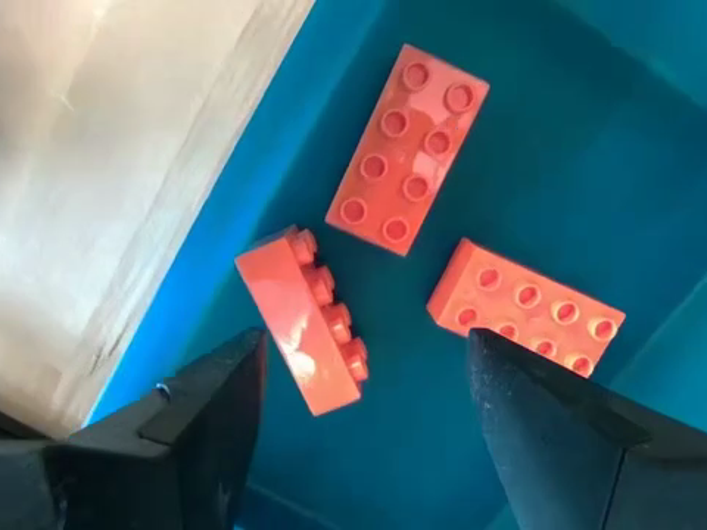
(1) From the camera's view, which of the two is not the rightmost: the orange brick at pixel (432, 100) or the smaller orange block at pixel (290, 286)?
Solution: the smaller orange block
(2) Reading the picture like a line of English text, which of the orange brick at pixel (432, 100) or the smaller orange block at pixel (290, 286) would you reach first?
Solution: the smaller orange block
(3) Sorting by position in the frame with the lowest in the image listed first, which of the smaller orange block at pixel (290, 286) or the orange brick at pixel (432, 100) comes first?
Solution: the smaller orange block
